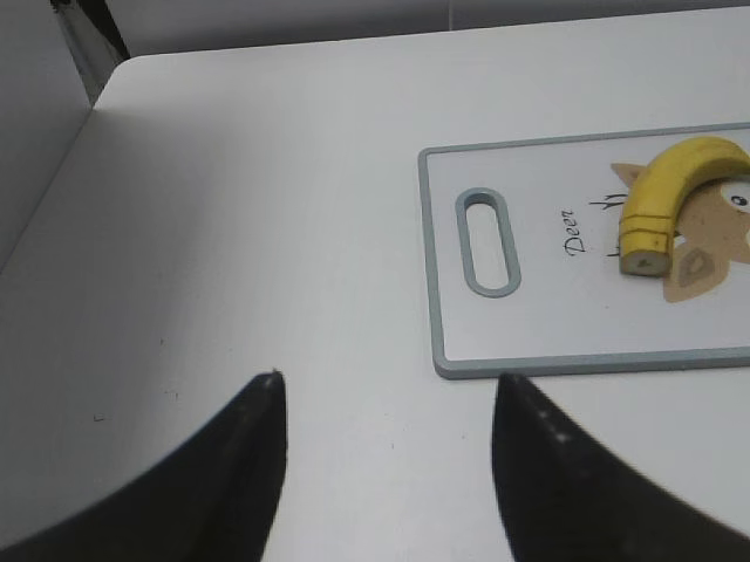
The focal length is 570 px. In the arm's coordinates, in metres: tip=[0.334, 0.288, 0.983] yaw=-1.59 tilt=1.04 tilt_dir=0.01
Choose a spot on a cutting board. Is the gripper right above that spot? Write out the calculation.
Cutting board: pixel (564, 313)
Where the gripper would land: below the picture
Offset right in the picture ≈ 0.115 m
Offset up in the picture ≈ 0.173 m
Picture right, in the arm's axes = (cos(yaw), sin(yaw)) = (cos(-1.59), sin(-1.59)) = (-0.019, -1.000)
Picture up, in the arm's axes = (-sin(yaw), cos(yaw)) = (1.000, -0.019)
Move = offset right × picture right + offset up × picture up = 0.115 × (-0.019, -1.000) + 0.173 × (1.000, -0.019) = (0.171, -0.118) m
Target = tip + move = (0.334, 0.288) + (0.171, -0.118) = (0.505, 0.170) m
Length of the move = √(0.171² + (-0.118)²) = 0.208 m
Lined up (within 0.02 m)? 0.208 ≥ 0.02, so no
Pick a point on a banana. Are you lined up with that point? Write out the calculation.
Banana: pixel (696, 160)
Where the gripper would land: below the picture
Offset right in the picture ≈ 0.223 m
Offset up in the picture ≈ 0.281 m
Picture right, in the arm's axes = (cos(yaw), sin(yaw)) = (cos(-1.59), sin(-1.59)) = (-0.019, -1.000)
Picture up, in the arm's axes = (-sin(yaw), cos(yaw)) = (1.000, -0.019)
Move = offset right × picture right + offset up × picture up = 0.223 × (-0.019, -1.000) + 0.281 × (1.000, -0.019) = (0.277, -0.228) m
Target = tip + move = (0.334, 0.288) + (0.277, -0.228) = (0.611, 0.060) m
Length of the move = √(0.277² + (-0.228)²) = 0.359 m
Lined up (within 0.02 m)? 0.359 ≥ 0.02, so no
